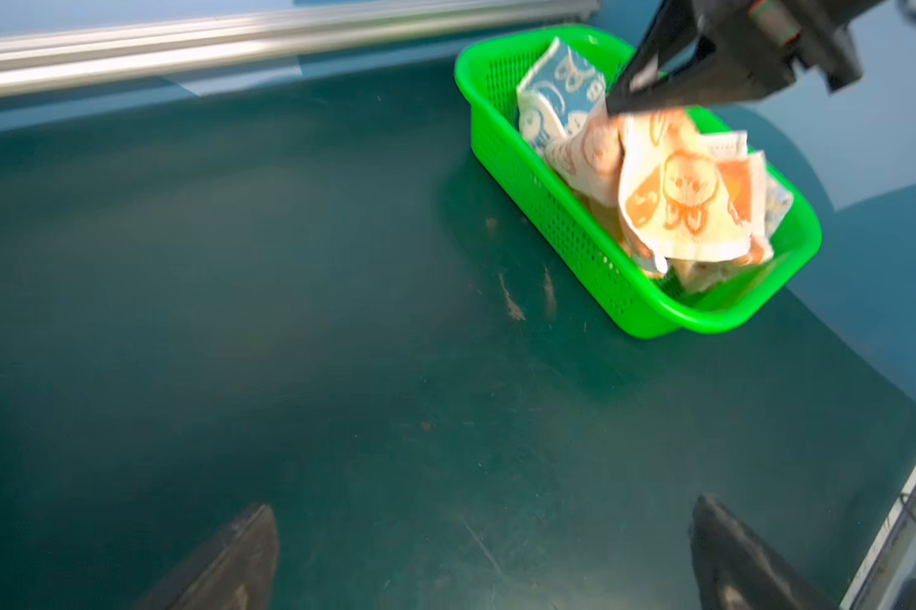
[request] What's the remaining forward stroke to the green basket seen at <647, 307>? Roughly is fine. Tell me briefly.
[reply] 23 centimeters from the fingertips.
[request] Is the green basket seen at <647, 307> left or right of the robot hand? Tell me briefly.
[reply] Right!
